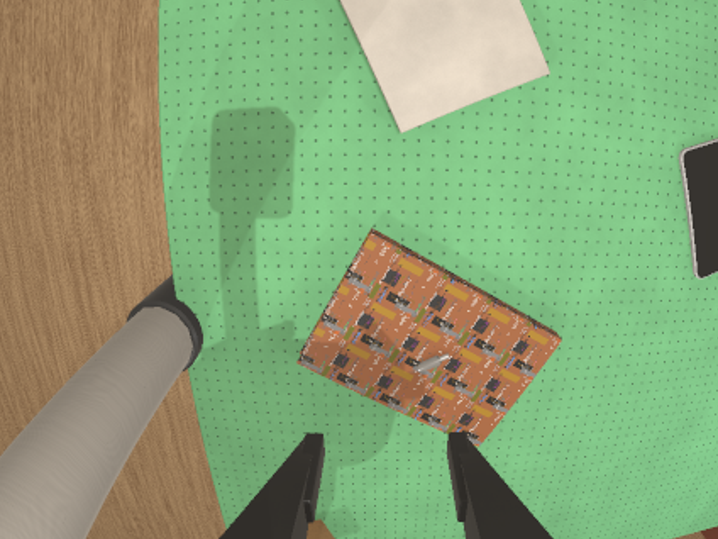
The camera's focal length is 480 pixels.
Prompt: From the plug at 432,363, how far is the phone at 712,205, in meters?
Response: 0.361 meters

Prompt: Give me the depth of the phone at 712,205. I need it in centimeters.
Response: 43.7 centimeters

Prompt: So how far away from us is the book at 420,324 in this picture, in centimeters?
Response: 47.8 centimeters

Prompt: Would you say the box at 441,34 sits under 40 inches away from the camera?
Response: Yes

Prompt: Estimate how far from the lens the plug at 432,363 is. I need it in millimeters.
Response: 480 millimeters

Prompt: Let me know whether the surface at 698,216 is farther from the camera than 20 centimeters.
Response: Yes

